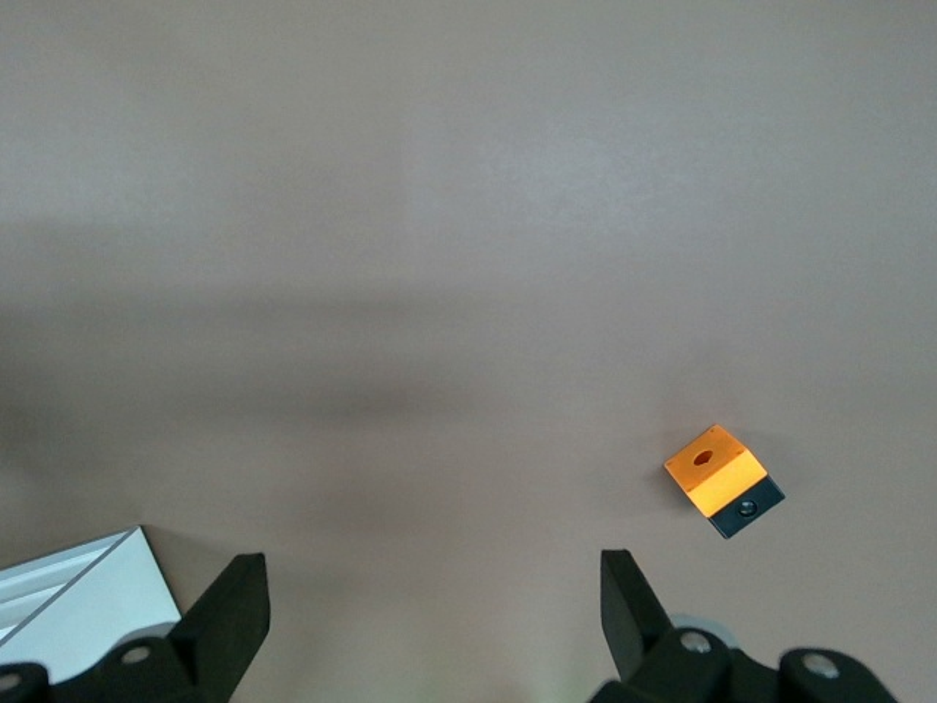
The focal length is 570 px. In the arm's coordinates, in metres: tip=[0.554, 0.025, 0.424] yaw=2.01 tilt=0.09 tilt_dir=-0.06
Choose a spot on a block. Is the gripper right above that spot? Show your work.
Block: at (718, 478)
Where the gripper would land: (475, 330)
Offset right in the picture ≈ 0.231 m
Offset up in the picture ≈ -0.131 m
Picture right, in the arm's axes = (cos(yaw), sin(yaw)) = (cos(2.01), sin(2.01)) = (-0.425, 0.905)
Picture up, in the arm's axes = (-sin(yaw), cos(yaw)) = (-0.905, -0.425)
Move = offset right × picture right + offset up × picture up = 0.231 × (-0.425, 0.905) + (-0.131) × (-0.905, -0.425) = (0.020, 0.265) m
Target = tip + move = (0.554, 0.025) + (0.020, 0.265) = (0.574, 0.290) m
Distance to move = √(0.020² + 0.265²) = 0.266 m
Lined up (within 0.02 m)? 0.266 ≥ 0.02, so no
